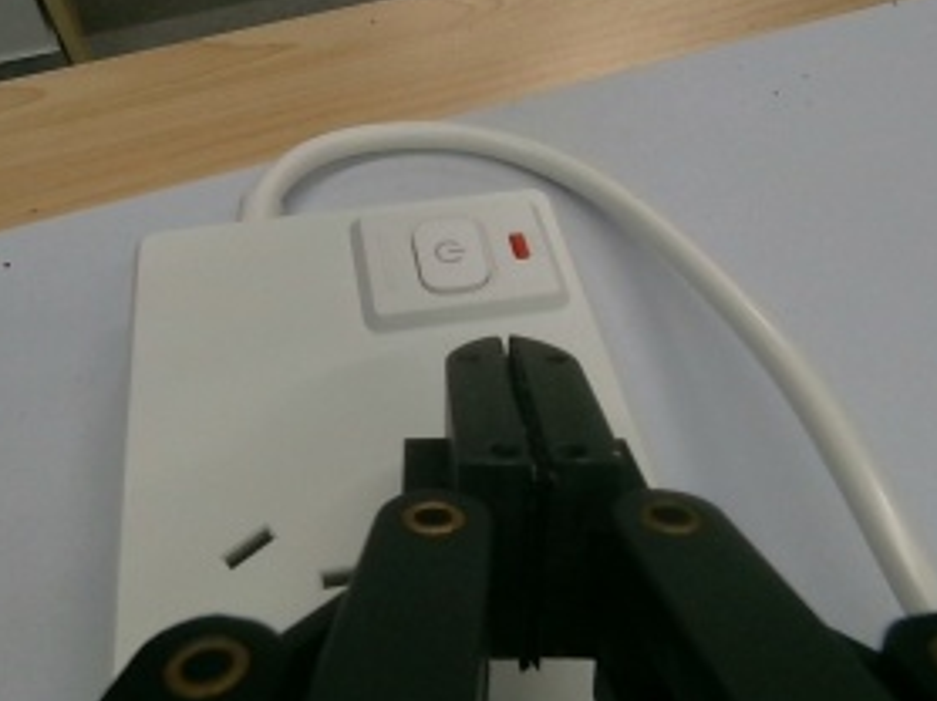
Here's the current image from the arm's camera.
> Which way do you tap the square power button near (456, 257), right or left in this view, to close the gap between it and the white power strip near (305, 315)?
left
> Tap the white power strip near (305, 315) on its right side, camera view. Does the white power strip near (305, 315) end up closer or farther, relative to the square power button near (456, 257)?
farther
